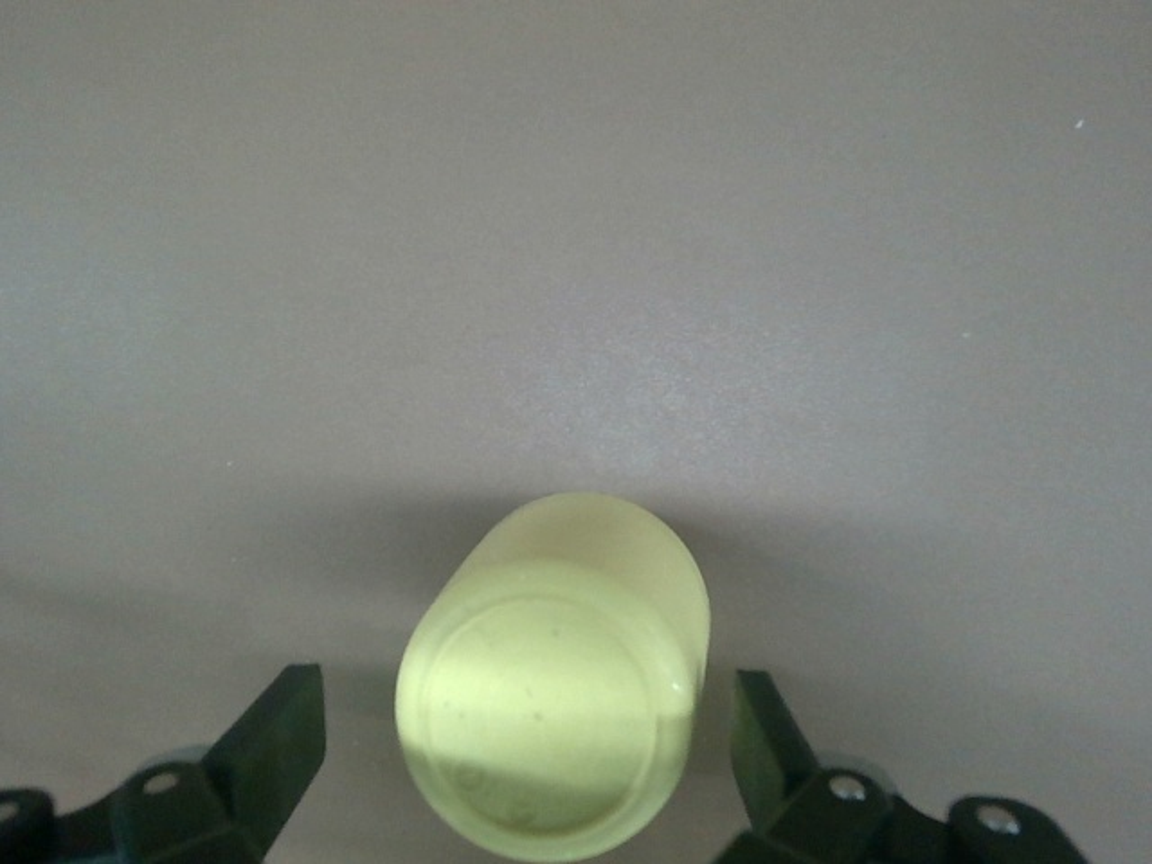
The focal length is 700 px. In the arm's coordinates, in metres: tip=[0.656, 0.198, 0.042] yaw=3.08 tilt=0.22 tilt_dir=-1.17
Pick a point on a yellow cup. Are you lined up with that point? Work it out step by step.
Yellow cup: pixel (549, 684)
Spot straight below the gripper: (534, 688)
Error right in the image ≈ 0.009 m
Error up in the image ≈ 0.013 m
Image right, in the arm's axes = (cos(yaw), sin(yaw)) = (cos(3.08), sin(3.08)) = (-0.998, 0.062)
Image up, in the arm's axes = (-sin(yaw), cos(yaw)) = (-0.062, -0.998)
Move = error right · image right + error up · image up = 0.009 · (-0.998, 0.062) + 0.013 · (-0.062, -0.998) = (-0.010, -0.012) m
Target = tip + move = (0.656, 0.198) + (-0.010, -0.012) = (0.646, 0.186) m
Distance to move = √((-0.010)² + (-0.012)²) = 0.016 m
Lined up (within 0.02 m)? 0.016 < 0.02, so yes
